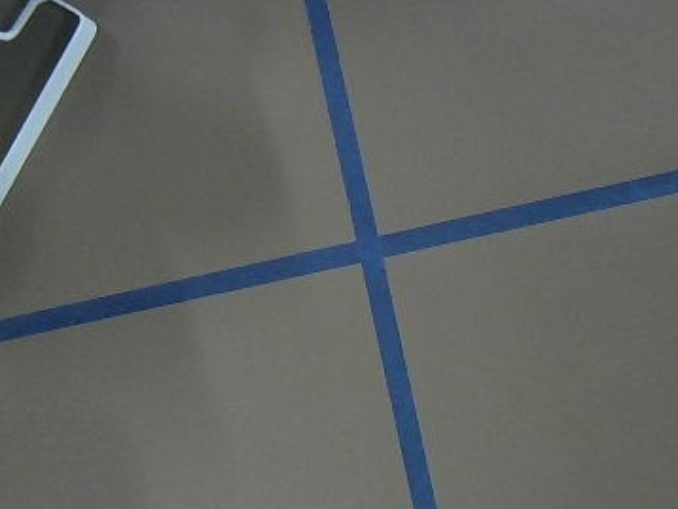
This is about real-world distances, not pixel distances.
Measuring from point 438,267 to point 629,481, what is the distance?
123mm

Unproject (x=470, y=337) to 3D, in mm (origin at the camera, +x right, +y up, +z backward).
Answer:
(57, -36, -379)

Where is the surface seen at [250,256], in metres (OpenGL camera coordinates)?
(-0.038, -0.001, -0.394)

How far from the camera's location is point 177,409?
39.6cm

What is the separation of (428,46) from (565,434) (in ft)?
0.588

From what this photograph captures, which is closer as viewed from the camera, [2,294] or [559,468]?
[559,468]

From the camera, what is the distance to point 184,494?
1.292 ft

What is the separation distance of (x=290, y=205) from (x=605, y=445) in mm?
172

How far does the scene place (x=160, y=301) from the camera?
399mm

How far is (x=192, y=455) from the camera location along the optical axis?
0.394 m

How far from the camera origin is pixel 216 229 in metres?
0.397

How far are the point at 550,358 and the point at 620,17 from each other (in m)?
0.151

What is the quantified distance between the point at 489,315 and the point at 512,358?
0.021 metres

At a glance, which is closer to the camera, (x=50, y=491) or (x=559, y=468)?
(x=559, y=468)

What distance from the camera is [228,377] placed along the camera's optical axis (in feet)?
1.290

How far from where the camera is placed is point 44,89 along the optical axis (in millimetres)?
398

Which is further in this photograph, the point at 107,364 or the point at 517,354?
the point at 107,364

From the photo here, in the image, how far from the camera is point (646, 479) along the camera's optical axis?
14.40 inches

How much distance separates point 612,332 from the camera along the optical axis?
0.370m

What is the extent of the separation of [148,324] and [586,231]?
19.6cm

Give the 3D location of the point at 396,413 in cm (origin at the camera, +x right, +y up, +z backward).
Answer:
(2.5, -6.9, -38.2)
